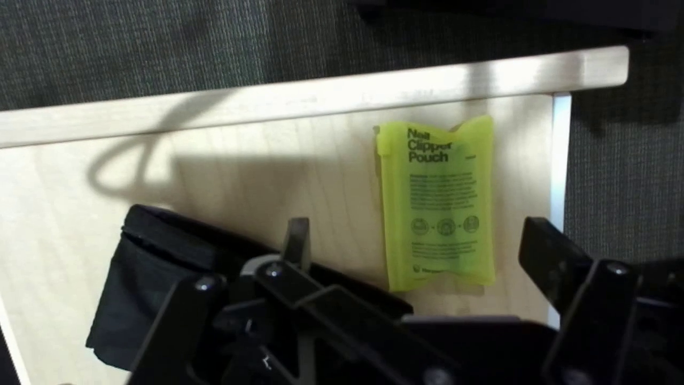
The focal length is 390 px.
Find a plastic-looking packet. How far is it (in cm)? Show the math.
Position in the image: (438, 206)
Edges: (433, 127), (443, 272)
Size in the image = √((443 - 433)² + (272 - 127)²) = 145 px
Actual size ≈ 7.7 cm
Depth = focal length · actual size / size in the image = 390 · 7.7 / 145 = 20.7 cm
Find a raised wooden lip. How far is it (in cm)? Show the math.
Position in the image: (320, 97)
Edges: (312, 80), (316, 115)
Size in the image = √((316 - 312)² + (115 - 80)²) = 35 px
Actual size ≈ 1.8 cm
Depth = focal length · actual size / size in the image = 390 · 1.8 / 35 = 20.1 cm
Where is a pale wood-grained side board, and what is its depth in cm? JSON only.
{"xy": [53, 214], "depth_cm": 22.2}
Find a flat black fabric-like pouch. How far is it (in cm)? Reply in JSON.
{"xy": [141, 270], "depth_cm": 19.5}
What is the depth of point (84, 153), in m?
0.213
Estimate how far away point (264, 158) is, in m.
0.214
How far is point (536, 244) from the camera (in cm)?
15.0
